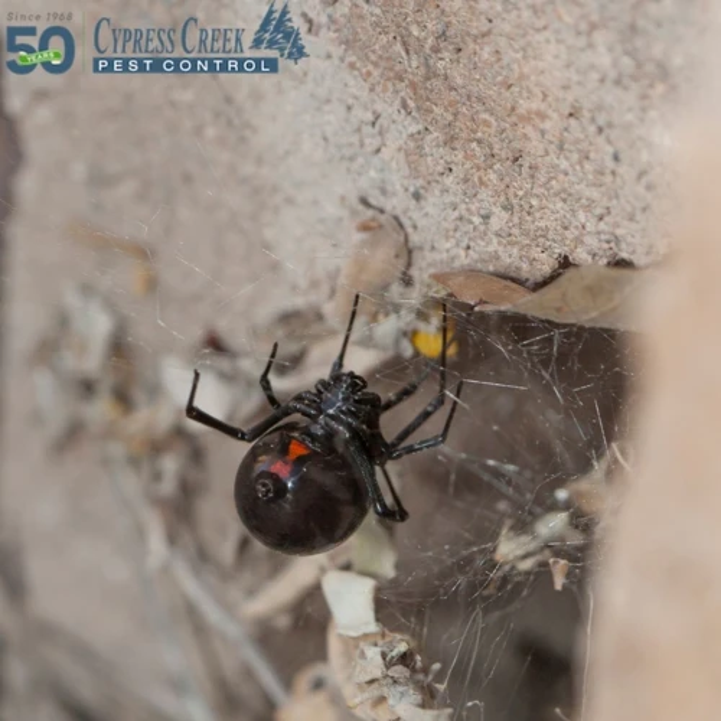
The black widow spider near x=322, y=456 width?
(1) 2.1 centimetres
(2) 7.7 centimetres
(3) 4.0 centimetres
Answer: (1) 2.1 centimetres
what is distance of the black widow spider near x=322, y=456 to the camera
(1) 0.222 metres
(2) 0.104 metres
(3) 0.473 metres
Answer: (2) 0.104 metres
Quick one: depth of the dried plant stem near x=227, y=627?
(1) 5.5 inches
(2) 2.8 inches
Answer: (1) 5.5 inches
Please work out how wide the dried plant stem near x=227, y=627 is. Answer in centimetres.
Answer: 0.2 centimetres
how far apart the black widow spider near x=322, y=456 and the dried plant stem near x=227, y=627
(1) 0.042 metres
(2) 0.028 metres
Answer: (1) 0.042 metres
